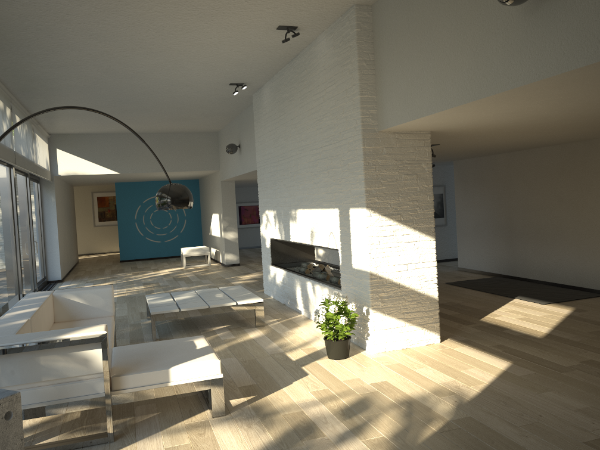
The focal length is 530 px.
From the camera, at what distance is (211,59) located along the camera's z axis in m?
6.02

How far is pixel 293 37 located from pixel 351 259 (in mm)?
2219

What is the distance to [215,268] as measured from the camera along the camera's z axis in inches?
467

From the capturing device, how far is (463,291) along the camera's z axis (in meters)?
7.42

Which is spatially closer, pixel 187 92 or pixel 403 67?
pixel 403 67

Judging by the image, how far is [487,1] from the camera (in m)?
3.19

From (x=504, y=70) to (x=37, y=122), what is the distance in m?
8.65

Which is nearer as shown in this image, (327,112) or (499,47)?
(499,47)

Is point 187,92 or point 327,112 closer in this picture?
point 327,112

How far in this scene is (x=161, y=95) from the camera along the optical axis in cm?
775

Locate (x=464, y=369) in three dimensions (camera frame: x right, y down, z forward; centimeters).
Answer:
(128, 112, 411)

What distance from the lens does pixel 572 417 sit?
3154 mm

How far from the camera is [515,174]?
26.0 ft

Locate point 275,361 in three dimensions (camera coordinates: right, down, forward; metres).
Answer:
(-0.21, 1.19, 4.61)

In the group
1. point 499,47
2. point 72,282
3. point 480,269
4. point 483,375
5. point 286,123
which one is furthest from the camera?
point 72,282

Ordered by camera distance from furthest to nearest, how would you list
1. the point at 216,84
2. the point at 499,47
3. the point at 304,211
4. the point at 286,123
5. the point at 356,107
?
the point at 216,84 → the point at 286,123 → the point at 304,211 → the point at 356,107 → the point at 499,47

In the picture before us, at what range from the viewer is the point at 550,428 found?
9.94 feet

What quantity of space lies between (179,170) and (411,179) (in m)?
7.84

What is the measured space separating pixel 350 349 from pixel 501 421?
6.06 feet

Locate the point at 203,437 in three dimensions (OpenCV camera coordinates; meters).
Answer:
(-0.58, 1.27, 3.17)

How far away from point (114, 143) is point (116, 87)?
437cm

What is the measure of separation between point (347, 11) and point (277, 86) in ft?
7.24

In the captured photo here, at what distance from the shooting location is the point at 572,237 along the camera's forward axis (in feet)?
23.0
